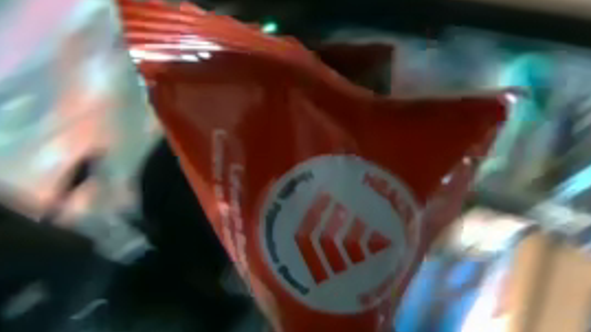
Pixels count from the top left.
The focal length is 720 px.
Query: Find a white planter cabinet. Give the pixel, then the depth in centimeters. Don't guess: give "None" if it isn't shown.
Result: None
Query: Which lies at the greater depth: the spot at (12,108) or the spot at (447,155)?
Result: The spot at (12,108) is more distant.
Query: At which pixel can you see the red packet, and how far away, in centimeters? Don't guess: give "None" if it isn't shown.
Result: (321,194), 7.0 cm
